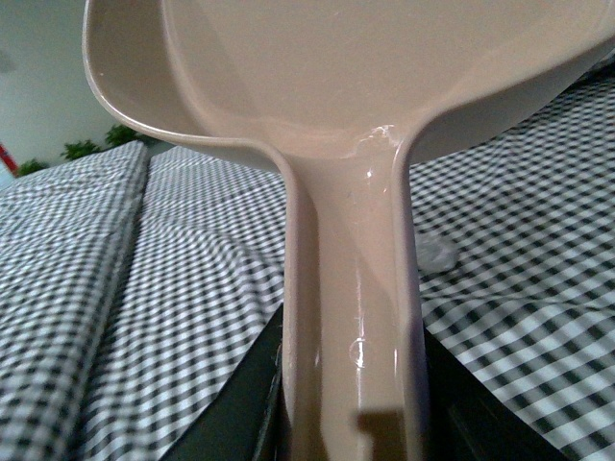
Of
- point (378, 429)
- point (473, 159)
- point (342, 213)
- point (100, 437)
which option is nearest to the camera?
point (378, 429)

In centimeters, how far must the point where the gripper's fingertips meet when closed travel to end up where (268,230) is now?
54.9

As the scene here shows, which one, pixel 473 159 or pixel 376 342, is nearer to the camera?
pixel 376 342

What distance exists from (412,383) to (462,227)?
45.9cm

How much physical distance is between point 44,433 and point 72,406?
0.040 metres

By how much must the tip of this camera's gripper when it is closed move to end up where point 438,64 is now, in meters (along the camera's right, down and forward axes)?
(0.044, -0.090, 0.051)

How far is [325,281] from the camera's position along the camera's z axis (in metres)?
0.091

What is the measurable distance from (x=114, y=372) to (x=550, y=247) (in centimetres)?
51.5

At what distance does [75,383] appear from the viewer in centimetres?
41.9

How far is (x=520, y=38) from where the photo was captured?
0.143 metres

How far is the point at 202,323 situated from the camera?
481 mm

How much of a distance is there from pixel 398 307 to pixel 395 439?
0.024 meters

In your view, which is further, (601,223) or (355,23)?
(601,223)

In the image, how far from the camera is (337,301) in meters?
0.088

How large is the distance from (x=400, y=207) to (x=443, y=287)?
0.358 metres

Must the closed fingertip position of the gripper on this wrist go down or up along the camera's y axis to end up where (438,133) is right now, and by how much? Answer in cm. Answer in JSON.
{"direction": "up", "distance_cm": 4.7}

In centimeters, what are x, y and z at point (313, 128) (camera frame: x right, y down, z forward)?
(0.3, -4.7, 16.6)

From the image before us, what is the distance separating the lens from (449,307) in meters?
0.384

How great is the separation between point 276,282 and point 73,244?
391 millimetres

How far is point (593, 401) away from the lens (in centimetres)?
27.5

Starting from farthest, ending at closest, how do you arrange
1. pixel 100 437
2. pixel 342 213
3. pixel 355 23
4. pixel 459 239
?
pixel 459 239 → pixel 100 437 → pixel 355 23 → pixel 342 213

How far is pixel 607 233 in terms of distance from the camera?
0.405m

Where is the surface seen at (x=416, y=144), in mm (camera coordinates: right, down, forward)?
(26, -21, 89)

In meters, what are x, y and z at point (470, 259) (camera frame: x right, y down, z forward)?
(0.187, 0.028, 0.438)

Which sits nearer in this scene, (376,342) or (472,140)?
(376,342)

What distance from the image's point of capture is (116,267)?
0.617m

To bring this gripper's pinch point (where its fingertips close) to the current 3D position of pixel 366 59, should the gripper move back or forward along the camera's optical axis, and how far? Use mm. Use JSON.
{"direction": "forward", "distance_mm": 62}
